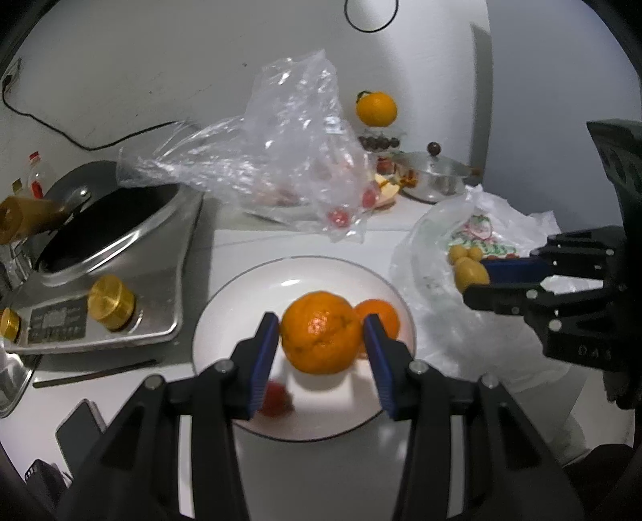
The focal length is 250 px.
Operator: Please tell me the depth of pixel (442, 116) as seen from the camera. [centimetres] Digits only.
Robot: 66.5
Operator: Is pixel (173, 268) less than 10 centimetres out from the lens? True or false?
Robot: false
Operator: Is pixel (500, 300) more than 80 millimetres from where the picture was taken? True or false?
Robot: true
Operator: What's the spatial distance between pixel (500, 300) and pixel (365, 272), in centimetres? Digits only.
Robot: 13.3
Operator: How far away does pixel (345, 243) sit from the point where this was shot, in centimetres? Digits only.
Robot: 33.2
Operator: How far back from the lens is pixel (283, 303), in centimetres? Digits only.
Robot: 23.6
